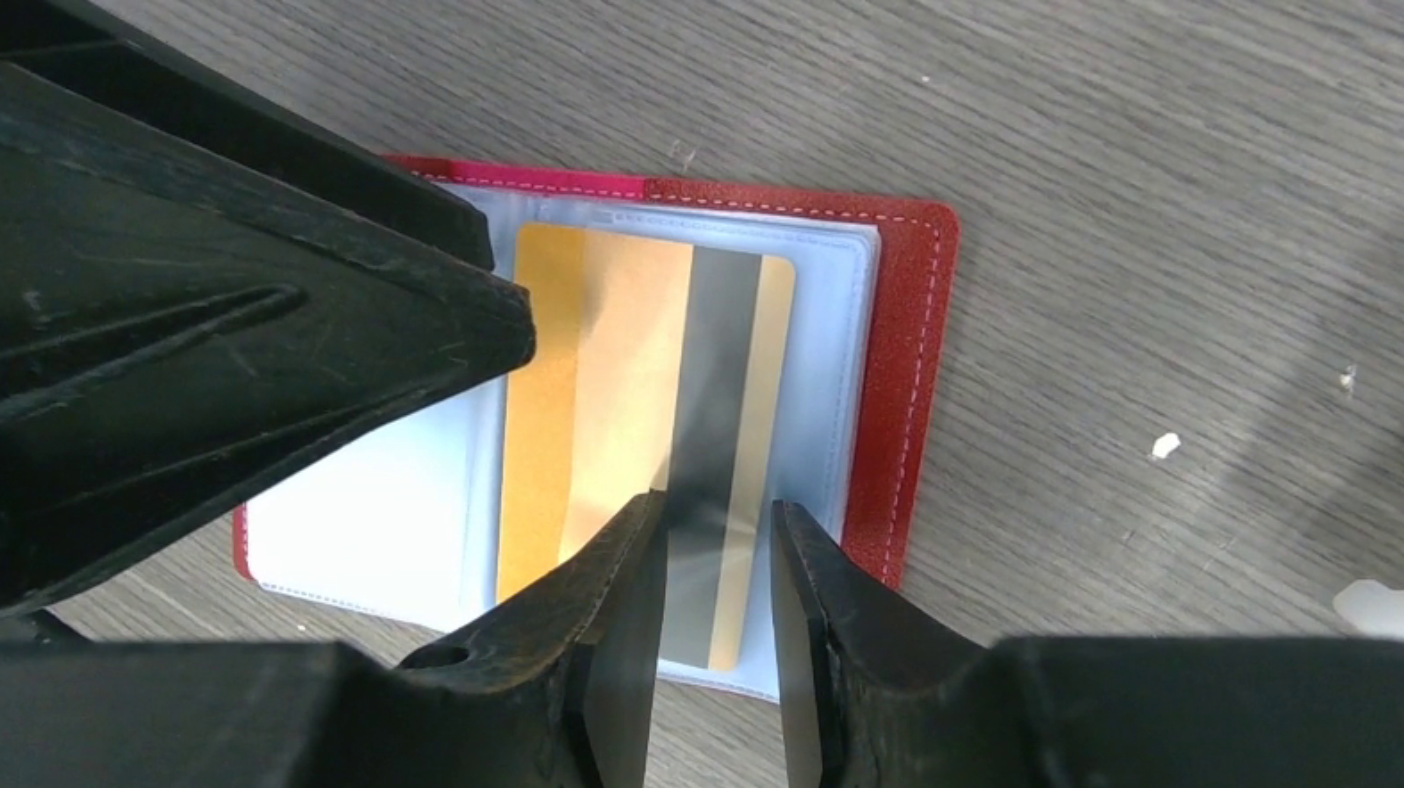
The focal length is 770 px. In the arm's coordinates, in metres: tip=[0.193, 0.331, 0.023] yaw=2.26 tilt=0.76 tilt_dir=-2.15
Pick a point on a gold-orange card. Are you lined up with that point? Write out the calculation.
Gold-orange card: at (593, 394)
Going straight down, the gripper lands at: (716, 512)
Offset right in the picture ≈ -0.025 m
Offset up in the picture ≈ 0.023 m
Picture right, in the arm's axes = (cos(yaw), sin(yaw)) = (cos(2.26), sin(2.26)) = (-0.636, 0.772)
Picture up, in the arm's axes = (-sin(yaw), cos(yaw)) = (-0.772, -0.636)
Move = offset right · picture right + offset up · picture up = -0.025 · (-0.636, 0.772) + 0.023 · (-0.772, -0.636) = (-0.002, -0.034) m
Target = tip + move = (0.193, 0.331) + (-0.002, -0.034) = (0.191, 0.297) m
Length of the move = √((-0.002)² + (-0.034)²) = 0.034 m
Lined up (within 0.02 m)? 0.034 ≥ 0.02, so no
